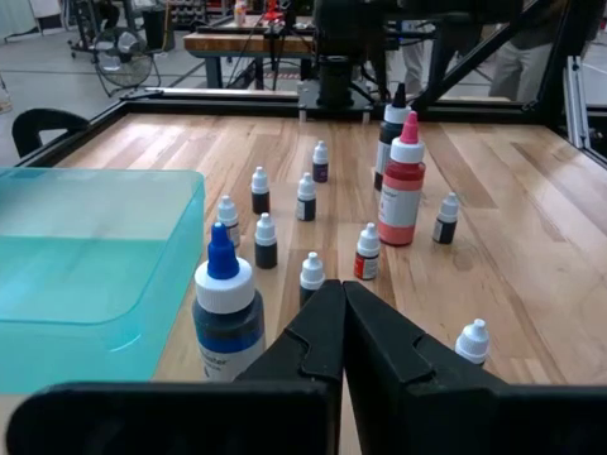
- Lowering the maximum range of a depth filter until one of the white cap at (474,339) or the red-topped bottle at (404,176) is dropped, which goes first?
= the red-topped bottle
- On a centred gripper, which side is a bumper pad against the white cap at (474,339) least needed, left or right?
= left
- Looking at this photo directly, which side of the picture is the white cap at (474,339) on, right or left?
= right
- In this frame rotated by 180 degrees, is the blue-capped bottle at (226,309) to the right or left of the red-topped bottle at (404,176)?
= right
- Would the white cap at (474,339) have a smaller row number than the red-topped bottle at (404,176) in an image array where row 0 is the top?
= no
- Assuming grippers parked at each side edge of the image and the closer one picks things up, will the right gripper pick up the red-topped bottle at (404,176)?
= yes
